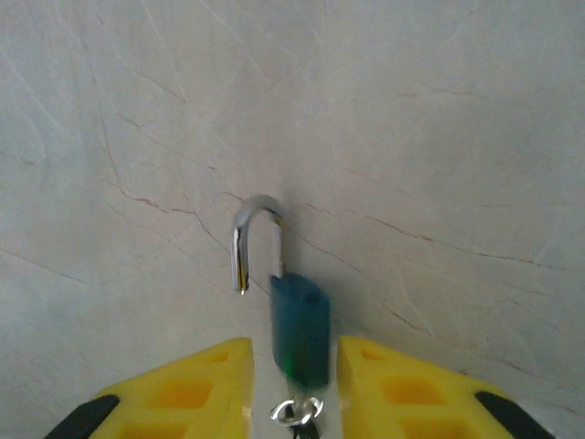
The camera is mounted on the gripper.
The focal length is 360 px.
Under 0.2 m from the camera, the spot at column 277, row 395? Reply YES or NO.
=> YES
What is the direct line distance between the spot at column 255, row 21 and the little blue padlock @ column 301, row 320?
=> I'd say 0.082 m.
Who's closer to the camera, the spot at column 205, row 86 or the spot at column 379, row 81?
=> Closer: the spot at column 379, row 81
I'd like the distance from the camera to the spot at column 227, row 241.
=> Depth: 0.118 m.
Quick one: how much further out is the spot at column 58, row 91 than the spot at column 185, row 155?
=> Close to 0.023 m.
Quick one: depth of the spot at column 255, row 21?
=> Roughly 0.099 m.
